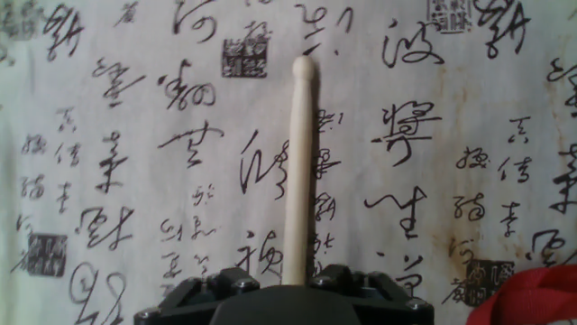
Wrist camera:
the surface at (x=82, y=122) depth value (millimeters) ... 292
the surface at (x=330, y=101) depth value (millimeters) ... 276
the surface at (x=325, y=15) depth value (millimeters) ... 276
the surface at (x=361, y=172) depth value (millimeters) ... 272
